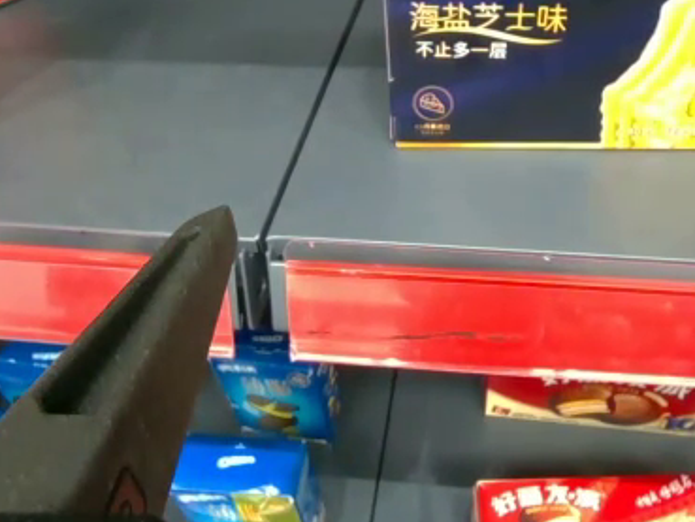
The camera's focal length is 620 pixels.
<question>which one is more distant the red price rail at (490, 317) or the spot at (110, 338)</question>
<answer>red price rail at (490, 317)</answer>
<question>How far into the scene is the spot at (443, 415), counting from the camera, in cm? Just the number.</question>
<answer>61.7</answer>
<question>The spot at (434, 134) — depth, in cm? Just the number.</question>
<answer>26.0</answer>
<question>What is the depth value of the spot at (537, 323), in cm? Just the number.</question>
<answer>21.6</answer>
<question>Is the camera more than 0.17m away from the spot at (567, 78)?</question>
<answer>Yes</answer>
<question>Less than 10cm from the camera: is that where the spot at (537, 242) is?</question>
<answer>No</answer>
